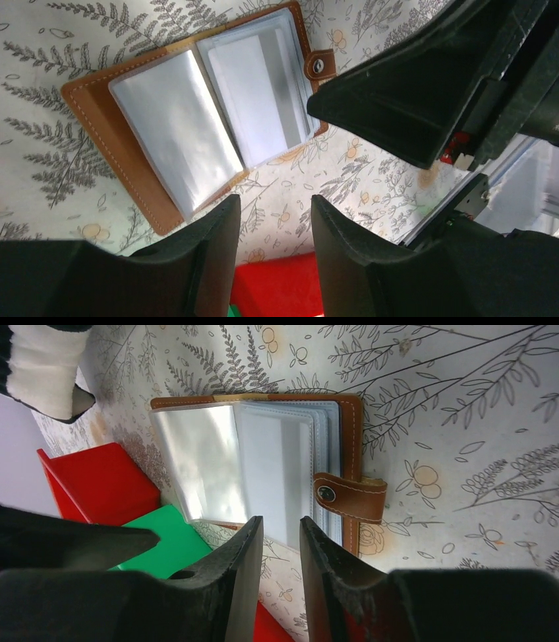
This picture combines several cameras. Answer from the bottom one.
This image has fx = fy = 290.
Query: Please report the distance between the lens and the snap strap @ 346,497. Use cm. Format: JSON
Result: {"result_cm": 13.7}
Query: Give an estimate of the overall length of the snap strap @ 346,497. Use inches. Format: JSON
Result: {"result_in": 1.4}
